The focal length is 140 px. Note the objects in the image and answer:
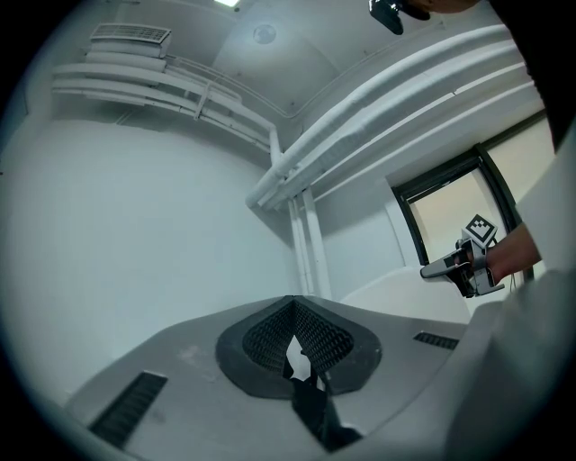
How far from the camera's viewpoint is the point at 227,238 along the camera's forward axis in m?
1.04

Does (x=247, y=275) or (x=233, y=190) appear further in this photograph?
(x=233, y=190)

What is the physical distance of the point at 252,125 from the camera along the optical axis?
124.8cm

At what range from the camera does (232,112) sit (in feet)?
3.52

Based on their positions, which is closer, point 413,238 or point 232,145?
point 413,238

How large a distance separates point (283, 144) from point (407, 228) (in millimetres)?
1739

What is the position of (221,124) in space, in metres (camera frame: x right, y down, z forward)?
(-0.686, -1.052, 1.069)

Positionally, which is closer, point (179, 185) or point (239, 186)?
point (179, 185)

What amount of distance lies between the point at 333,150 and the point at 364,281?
0.97m

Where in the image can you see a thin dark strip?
(318, 411)

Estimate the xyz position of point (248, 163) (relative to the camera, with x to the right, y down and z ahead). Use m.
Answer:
(-0.509, -0.811, 1.515)

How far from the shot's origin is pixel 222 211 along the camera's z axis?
3.594 ft

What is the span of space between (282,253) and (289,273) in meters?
0.22

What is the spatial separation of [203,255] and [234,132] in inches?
48.33

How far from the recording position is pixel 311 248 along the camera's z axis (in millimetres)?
1124

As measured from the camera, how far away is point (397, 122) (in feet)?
1.94

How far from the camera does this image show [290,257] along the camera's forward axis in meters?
1.44

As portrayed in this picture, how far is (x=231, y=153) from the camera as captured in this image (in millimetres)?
1377
